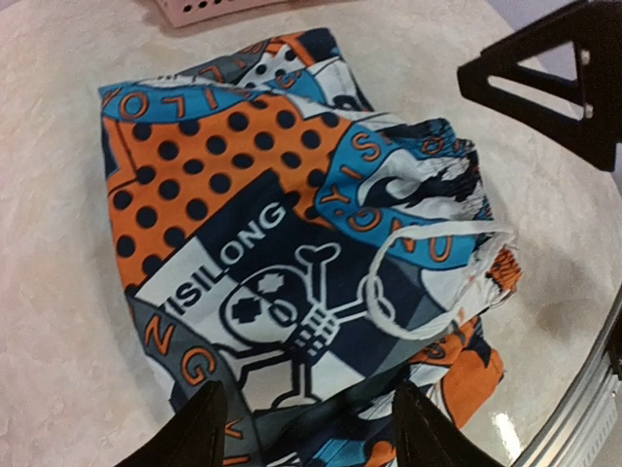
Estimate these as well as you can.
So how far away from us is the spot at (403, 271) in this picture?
17.1 cm.
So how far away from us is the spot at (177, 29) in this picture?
25.7 cm.
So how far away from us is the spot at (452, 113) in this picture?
30.5 cm.
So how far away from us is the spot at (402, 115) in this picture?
28.6 cm.
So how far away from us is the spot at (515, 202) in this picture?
29.4 cm.
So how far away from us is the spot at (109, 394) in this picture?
16.8 cm.
